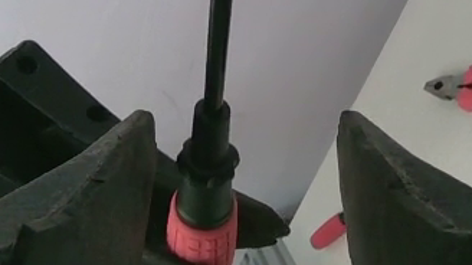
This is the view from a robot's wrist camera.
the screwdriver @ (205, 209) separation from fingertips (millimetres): 26
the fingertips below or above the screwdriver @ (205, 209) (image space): above
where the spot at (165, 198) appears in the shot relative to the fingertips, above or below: below
